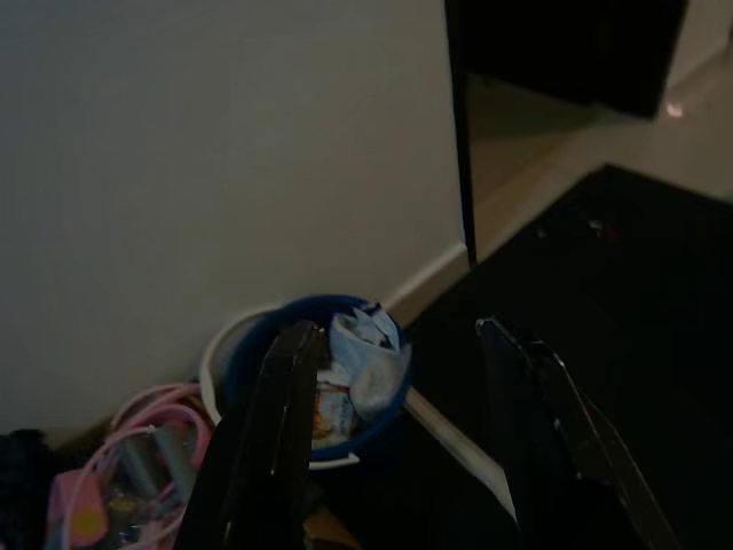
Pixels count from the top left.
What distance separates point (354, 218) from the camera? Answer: 891 millimeters
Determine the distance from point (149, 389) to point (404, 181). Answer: 592 millimeters
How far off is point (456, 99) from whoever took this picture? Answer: 893 millimeters
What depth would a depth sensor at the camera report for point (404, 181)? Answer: 924 millimeters
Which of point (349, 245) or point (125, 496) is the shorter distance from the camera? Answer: point (125, 496)
